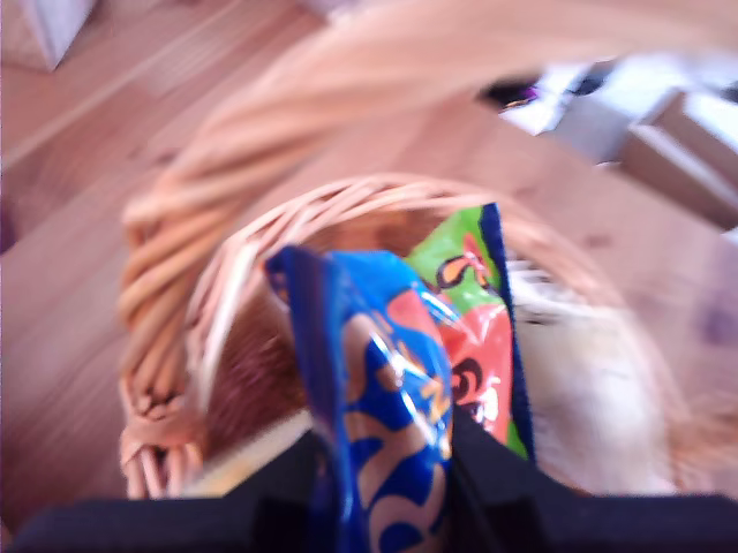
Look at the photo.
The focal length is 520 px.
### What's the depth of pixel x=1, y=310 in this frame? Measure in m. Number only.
0.262

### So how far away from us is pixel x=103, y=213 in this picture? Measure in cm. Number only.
29.6

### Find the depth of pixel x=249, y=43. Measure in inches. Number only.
15.0

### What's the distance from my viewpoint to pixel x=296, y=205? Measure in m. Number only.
0.179

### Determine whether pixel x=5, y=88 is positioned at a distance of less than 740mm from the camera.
Yes

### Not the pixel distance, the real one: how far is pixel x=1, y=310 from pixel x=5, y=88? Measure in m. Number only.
0.159

